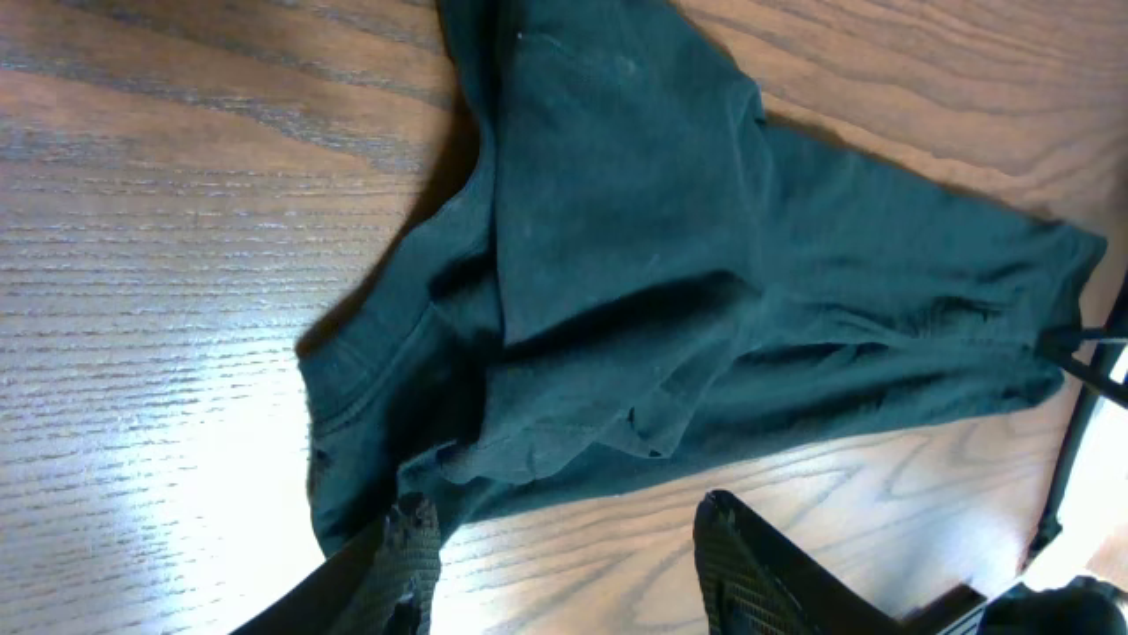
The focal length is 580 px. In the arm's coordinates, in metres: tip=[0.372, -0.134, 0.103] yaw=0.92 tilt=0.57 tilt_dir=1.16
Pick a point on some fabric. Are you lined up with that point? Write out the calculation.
Fabric: at (691, 293)
Going straight down, the gripper lands at: (385, 327)
Gap right in the picture ≈ 0.115 m
Gap up in the picture ≈ -0.001 m
Picture right, in the arm's axes = (cos(yaw), sin(yaw)) = (cos(0.92), sin(0.92)) = (0.606, 0.796)
Picture up, in the arm's axes = (-sin(yaw), cos(yaw)) = (-0.796, 0.606)
Move = gap right × picture right + gap up × picture up = 0.115 × (0.606, 0.796) + (-0.001) × (-0.796, 0.606) = (0.070, 0.091) m
New position = tip + move = (0.372, -0.134) + (0.070, 0.091) = (0.442, -0.043) m
Length of the move = √(0.070² + 0.091²) = 0.115 m
Lined up (within 0.02 m)? 0.115 ≥ 0.02, so no
